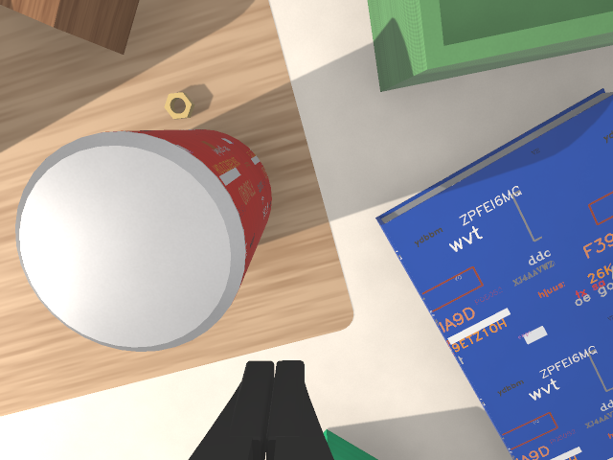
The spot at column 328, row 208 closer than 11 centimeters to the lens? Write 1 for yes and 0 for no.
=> 0
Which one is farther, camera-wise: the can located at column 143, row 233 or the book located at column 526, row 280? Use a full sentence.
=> From the camera's viewpoint, the farther of the can located at column 143, row 233 and the book located at column 526, row 280 is the book.
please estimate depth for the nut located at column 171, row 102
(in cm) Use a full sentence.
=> The nut located at column 171, row 102 sits 21.9 centimeters from the camera.
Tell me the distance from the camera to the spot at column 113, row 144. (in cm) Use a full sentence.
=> Seen from the camera, the spot at column 113, row 144 lies at a depth of 12.1 centimeters.
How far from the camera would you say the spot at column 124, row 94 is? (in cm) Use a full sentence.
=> The spot at column 124, row 94 sits 22.3 centimeters from the camera.
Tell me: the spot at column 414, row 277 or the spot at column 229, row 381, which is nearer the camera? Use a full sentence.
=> Between the spot at column 414, row 277 and the spot at column 229, row 381, the lens is nearest to the spot at column 414, row 277.
